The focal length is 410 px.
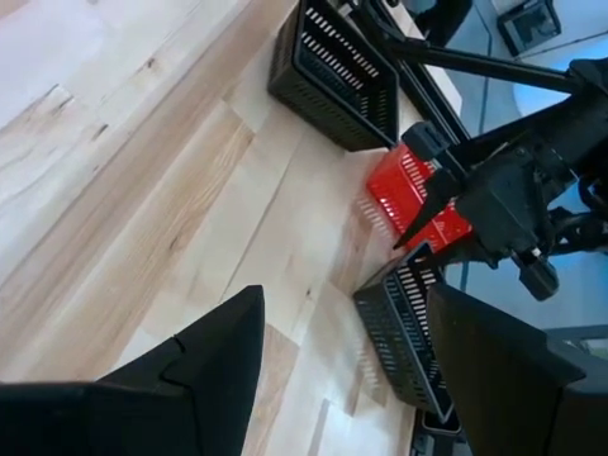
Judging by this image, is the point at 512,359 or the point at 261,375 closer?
the point at 512,359

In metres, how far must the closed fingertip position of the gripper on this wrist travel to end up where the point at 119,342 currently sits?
0.203

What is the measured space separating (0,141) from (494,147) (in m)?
0.654

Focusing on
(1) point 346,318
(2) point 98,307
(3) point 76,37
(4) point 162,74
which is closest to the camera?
(2) point 98,307

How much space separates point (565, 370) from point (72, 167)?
285mm

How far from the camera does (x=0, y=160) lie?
0.778 feet

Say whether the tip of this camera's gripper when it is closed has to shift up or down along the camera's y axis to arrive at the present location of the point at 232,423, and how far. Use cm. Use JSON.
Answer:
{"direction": "down", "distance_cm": 1.7}

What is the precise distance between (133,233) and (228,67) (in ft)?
0.629

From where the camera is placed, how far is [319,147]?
45.4 cm

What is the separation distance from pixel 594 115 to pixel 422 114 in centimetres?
38.2

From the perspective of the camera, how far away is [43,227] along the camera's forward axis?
0.801ft

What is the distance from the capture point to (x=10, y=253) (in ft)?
0.752

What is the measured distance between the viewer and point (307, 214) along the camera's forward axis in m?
0.412

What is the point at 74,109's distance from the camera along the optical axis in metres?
0.275

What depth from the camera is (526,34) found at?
4853 millimetres

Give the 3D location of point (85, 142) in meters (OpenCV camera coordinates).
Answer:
(-0.146, -0.057, 0.274)

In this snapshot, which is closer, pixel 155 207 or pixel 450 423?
pixel 155 207

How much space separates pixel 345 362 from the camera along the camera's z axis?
39.8cm

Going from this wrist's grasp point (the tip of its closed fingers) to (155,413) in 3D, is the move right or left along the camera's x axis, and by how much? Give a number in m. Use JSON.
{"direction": "left", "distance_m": 0.029}

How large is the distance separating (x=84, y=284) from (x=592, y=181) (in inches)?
14.48

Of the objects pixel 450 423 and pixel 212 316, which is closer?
pixel 212 316

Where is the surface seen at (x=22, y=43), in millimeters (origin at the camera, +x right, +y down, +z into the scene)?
(-180, -118, 262)

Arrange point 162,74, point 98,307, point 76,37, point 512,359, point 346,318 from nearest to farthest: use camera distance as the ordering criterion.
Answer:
point 512,359
point 98,307
point 76,37
point 162,74
point 346,318

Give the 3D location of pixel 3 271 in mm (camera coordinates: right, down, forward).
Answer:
(-166, 24, 225)

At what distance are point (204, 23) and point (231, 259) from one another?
0.221 meters

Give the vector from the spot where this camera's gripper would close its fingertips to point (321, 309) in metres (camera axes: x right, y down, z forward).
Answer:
(0.005, 0.058, 0.283)

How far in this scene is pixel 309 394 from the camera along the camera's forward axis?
1.171ft
